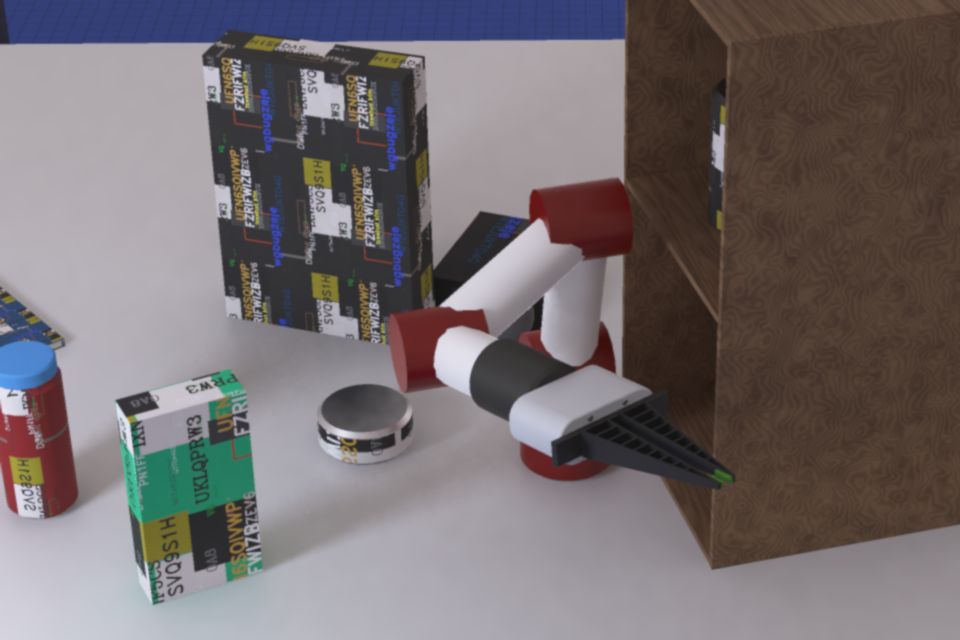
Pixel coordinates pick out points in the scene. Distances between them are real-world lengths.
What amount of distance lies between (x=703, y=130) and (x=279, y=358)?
1.588ft

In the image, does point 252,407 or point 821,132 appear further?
point 252,407

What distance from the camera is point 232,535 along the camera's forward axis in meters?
1.886

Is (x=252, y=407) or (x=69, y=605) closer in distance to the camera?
(x=69, y=605)

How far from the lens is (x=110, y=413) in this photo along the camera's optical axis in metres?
2.124

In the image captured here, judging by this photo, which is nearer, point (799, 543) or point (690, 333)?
point (799, 543)

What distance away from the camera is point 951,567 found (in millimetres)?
1901

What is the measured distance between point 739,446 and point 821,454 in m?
0.074

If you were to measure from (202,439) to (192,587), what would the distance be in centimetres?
14.2

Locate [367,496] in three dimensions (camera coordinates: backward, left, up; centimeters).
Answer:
(-200.5, 9.8, -15.3)

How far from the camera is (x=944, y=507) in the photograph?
6.352 feet

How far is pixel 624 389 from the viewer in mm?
1701

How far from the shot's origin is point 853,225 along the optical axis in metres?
1.764

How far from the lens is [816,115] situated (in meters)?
1.705

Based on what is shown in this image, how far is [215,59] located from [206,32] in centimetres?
301.2

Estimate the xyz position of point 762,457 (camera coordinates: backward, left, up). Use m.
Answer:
(-1.859, -0.227, -0.110)

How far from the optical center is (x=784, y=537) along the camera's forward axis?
1908mm

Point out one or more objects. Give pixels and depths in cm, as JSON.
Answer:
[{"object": "can", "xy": [365, 424], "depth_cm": 203.7}]
